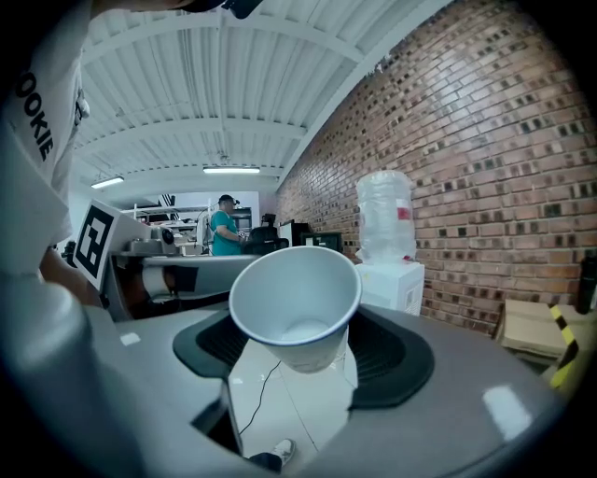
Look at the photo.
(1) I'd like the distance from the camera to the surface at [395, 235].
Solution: 54 cm
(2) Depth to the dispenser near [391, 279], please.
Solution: 47 cm
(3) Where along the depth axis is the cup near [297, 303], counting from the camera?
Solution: 10 cm
